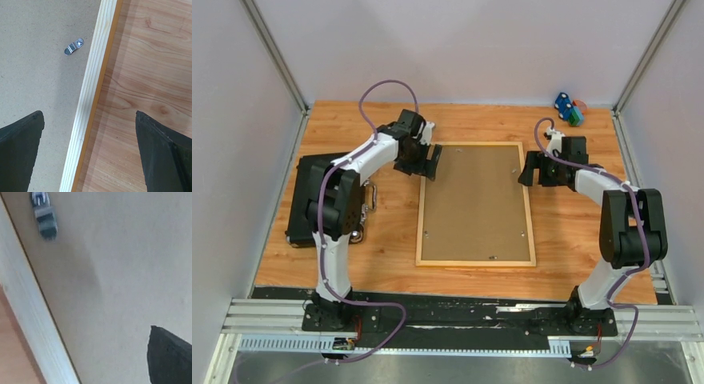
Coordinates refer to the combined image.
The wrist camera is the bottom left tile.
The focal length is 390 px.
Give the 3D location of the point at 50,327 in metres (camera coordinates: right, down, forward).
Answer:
(-0.023, 0.020, 0.192)

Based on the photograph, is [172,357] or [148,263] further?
[148,263]

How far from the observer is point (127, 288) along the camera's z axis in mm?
191

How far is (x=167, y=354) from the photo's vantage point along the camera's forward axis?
0.428ft

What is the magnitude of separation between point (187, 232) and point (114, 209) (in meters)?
0.036

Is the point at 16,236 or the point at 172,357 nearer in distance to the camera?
the point at 172,357

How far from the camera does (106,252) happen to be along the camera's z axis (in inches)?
7.12

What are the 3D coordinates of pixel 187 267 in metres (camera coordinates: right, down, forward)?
(0.043, -0.010, 0.191)

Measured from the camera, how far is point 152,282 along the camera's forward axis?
0.192 metres

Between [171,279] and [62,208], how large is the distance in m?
0.064

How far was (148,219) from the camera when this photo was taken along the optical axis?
0.177m

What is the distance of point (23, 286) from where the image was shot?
179mm

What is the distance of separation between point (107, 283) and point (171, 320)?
4.0 centimetres

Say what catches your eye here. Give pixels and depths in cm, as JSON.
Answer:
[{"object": "metal clip", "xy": [43, 213], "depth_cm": 16.5}]

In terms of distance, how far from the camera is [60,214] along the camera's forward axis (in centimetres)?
16.9

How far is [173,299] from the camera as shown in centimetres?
19.8
